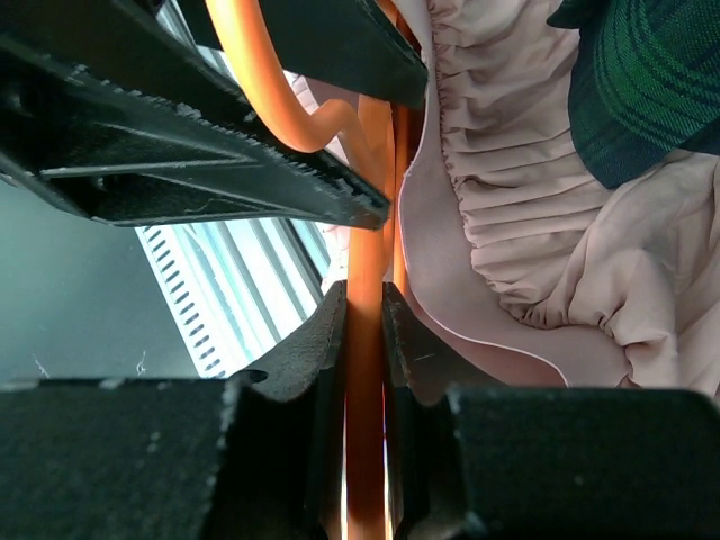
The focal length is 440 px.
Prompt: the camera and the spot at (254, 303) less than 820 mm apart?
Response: Yes.

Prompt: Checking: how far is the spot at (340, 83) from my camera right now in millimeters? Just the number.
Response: 148

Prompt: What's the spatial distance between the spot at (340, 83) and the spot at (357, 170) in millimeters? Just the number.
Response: 39

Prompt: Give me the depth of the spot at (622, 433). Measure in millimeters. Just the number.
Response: 37

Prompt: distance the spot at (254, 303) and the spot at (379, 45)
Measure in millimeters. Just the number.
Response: 274

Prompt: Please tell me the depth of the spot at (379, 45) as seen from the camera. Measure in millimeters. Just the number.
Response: 134

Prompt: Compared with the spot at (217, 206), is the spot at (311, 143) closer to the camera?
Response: Yes.

